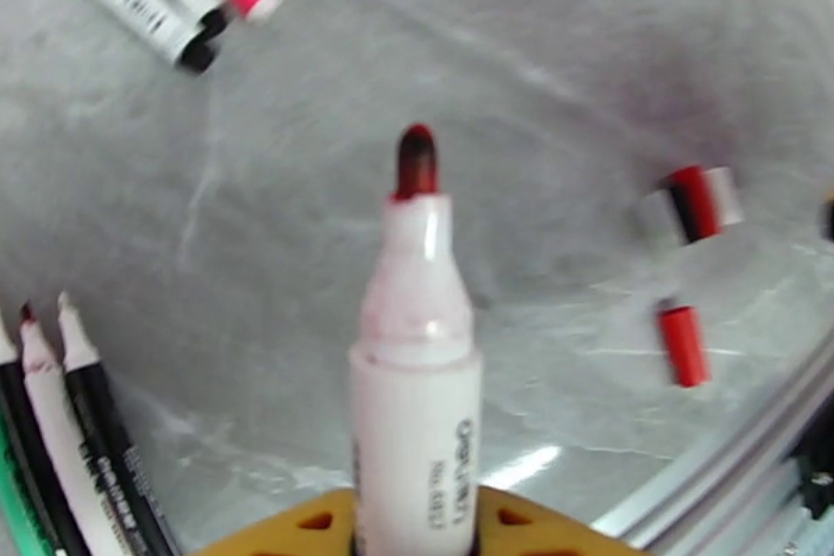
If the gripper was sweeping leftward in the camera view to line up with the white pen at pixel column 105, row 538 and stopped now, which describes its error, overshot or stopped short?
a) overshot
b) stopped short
b) stopped short
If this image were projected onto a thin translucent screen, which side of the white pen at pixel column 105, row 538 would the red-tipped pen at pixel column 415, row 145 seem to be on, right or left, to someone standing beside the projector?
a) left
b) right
b) right
